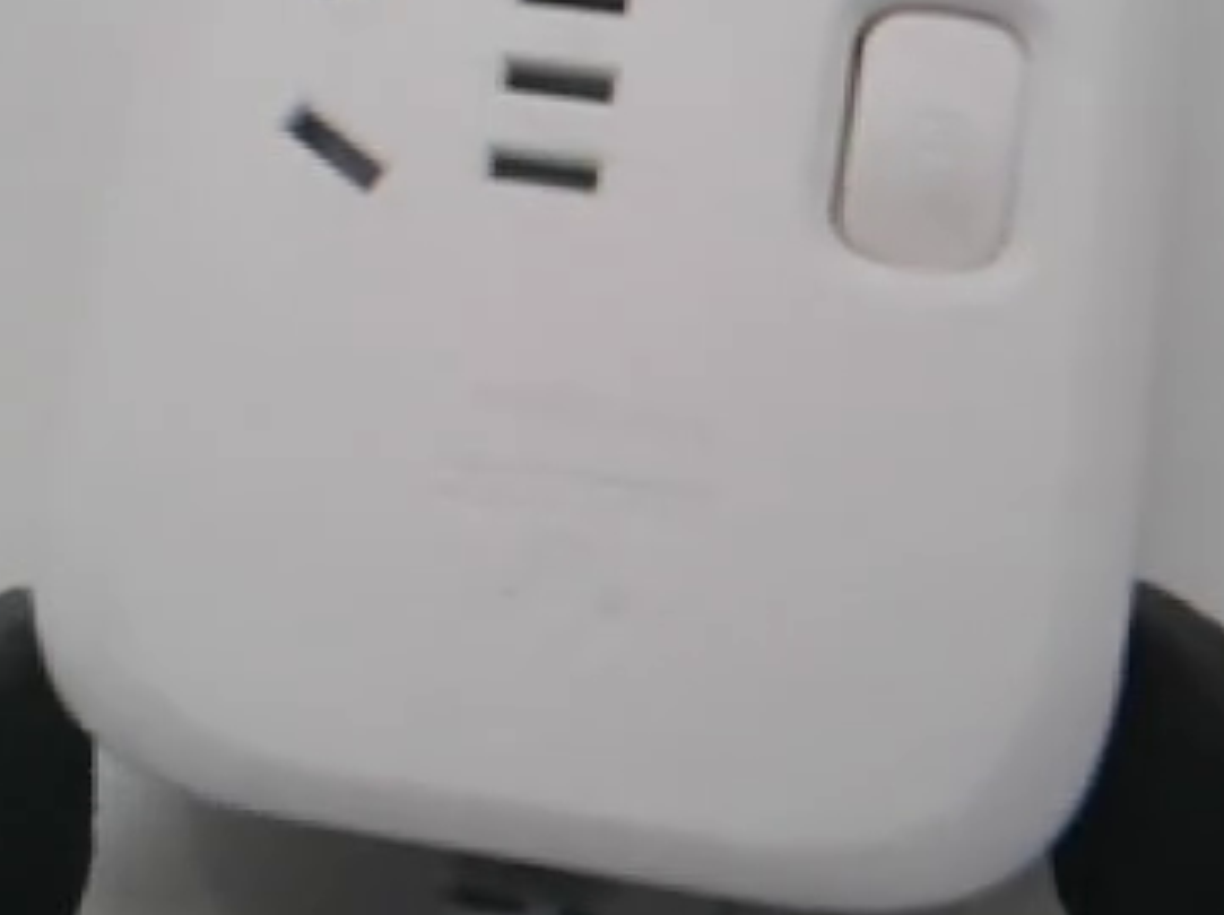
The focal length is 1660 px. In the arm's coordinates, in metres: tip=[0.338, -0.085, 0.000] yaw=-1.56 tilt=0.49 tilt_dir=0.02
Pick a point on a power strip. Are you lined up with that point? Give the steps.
Power strip: at (605, 435)
Going straight down, the gripper lands at: (587, 772)
Error right in the image ≈ 0.001 m
Error up in the image ≈ 0.022 m
Image right, in the arm's axes = (cos(yaw), sin(yaw)) = (cos(-1.56), sin(-1.56)) = (0.011, -1.000)
Image up, in the arm's axes = (-sin(yaw), cos(yaw)) = (1.000, 0.011)
Move = error right × image right + error up × image up = 0.001 × (0.011, -1.000) + 0.022 × (1.000, 0.011) = (0.022, -0.001) m
New position = tip + move = (0.338, -0.085) + (0.022, -0.001) = (0.360, -0.086) m
Length of the move = √(0.022² + (-0.001)²) = 0.022 m
Lined up (within 0.02 m)? 0.022 ≥ 0.02, so no
